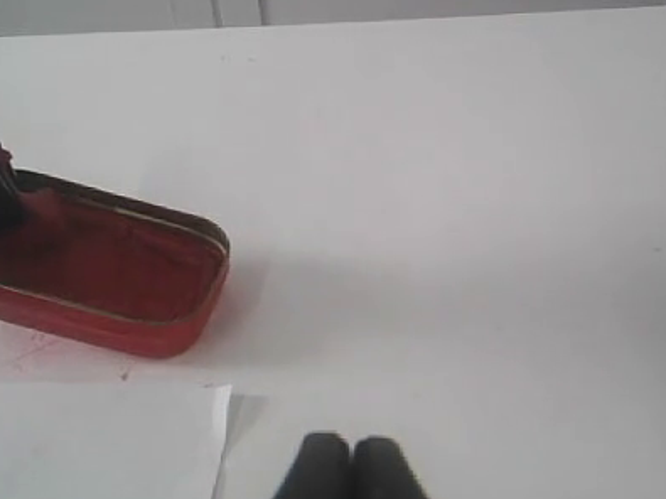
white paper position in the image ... (27,479)
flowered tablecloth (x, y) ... flowered tablecloth not visible
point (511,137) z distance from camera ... 52 cm
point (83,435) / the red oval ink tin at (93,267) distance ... 9 cm
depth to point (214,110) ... 60 cm
